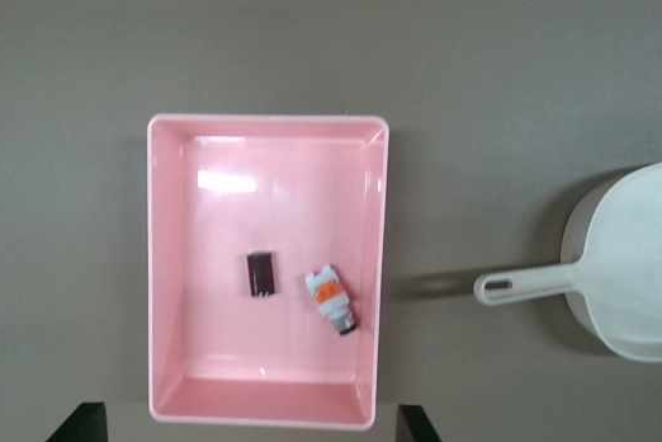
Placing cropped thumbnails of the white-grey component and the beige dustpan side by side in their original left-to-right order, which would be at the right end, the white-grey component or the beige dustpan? the beige dustpan
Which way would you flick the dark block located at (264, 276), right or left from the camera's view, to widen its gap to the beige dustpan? left
